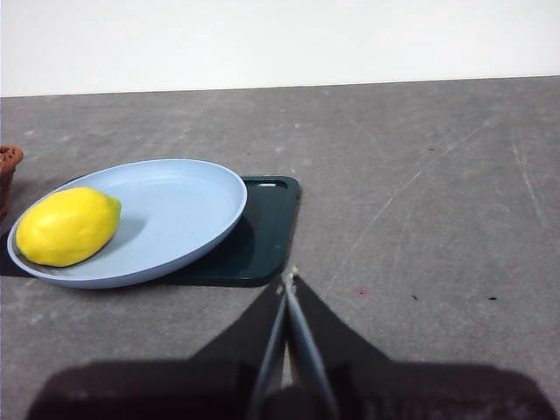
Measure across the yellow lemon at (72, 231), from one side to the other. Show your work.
Physical span ≈ 5.7 cm
Edges: (49, 196), (89, 256)
Span in the image = √((89 − 49)² + (256 − 196)²) = 72 px
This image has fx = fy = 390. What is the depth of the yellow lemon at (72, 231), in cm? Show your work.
Distance from the camera = focal length × physical span ÷ span in the image = 390 × 5.7 ÷ 72 = 30.9 cm
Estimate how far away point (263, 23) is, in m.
0.690
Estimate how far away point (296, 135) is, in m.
0.545
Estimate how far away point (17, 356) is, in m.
0.262
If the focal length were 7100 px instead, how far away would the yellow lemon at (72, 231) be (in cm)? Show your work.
Distance from the camera = focal length × physical span ÷ span in the image = 7100 × 5.7 ÷ 72 = 562.1 cm
